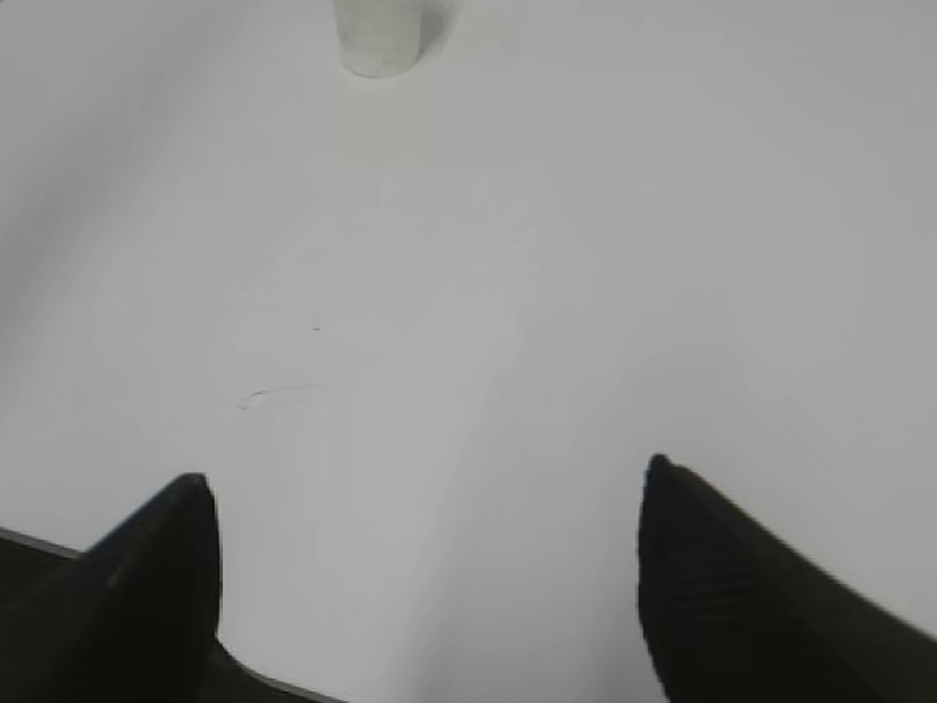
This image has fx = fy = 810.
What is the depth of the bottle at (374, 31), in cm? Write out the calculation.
Actual size ≈ 5.1 cm
Edge pixels: (339, 31), (419, 31)
Size in the image = 419 − 339 = 80 px
Distance from the camera = focal length × actual size / size in the image = 810 × 5.1 / 80 = 51.6 cm
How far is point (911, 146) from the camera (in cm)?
49.5
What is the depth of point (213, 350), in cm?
40.1
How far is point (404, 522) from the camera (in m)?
0.349
